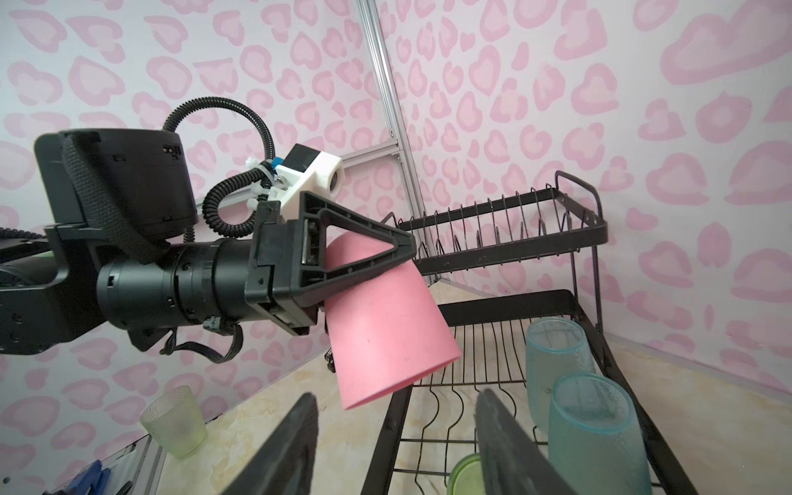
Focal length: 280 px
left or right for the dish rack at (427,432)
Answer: Hmm, right.
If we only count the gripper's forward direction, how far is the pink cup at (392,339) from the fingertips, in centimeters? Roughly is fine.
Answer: It's 6 cm.
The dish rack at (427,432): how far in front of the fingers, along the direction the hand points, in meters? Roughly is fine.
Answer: 0.17 m in the pointing direction.
